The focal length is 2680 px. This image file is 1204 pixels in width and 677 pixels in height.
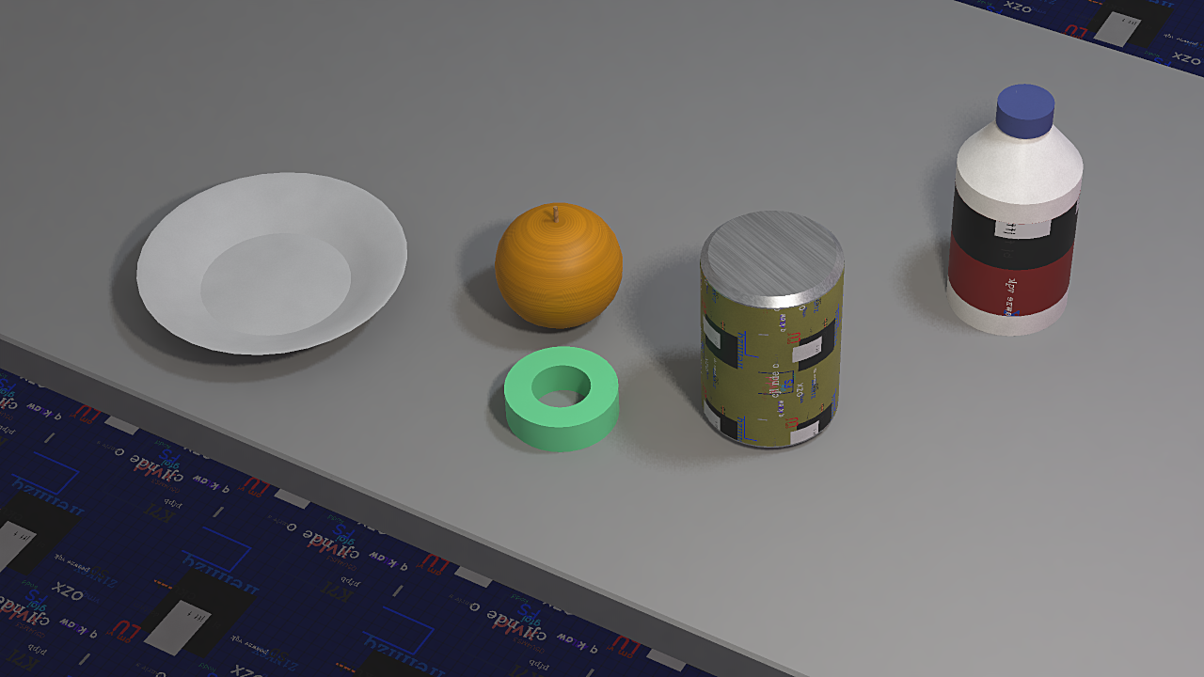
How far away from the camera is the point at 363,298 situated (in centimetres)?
150.6

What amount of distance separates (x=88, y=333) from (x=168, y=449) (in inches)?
41.30

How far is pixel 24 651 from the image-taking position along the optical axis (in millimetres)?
2374

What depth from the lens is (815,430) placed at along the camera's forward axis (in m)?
1.426

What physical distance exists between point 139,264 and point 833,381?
0.402 meters

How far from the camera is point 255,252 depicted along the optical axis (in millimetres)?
1549

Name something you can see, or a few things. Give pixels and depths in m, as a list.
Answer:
- can [770, 327]: 1.363 m
- plate [272, 263]: 1.541 m

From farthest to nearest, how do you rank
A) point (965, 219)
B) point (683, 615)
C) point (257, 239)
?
point (257, 239), point (965, 219), point (683, 615)

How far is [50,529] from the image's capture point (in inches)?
97.53

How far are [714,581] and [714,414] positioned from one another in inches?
4.18

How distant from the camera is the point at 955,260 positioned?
1478mm

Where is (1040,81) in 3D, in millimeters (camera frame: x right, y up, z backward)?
(269, 158, -1645)

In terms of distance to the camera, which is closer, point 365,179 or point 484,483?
point 484,483

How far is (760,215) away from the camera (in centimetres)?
139.8

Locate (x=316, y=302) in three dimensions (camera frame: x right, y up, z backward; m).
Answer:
(-0.161, 0.020, -1.517)

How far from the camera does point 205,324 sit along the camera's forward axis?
1.499m

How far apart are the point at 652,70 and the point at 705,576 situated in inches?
16.34
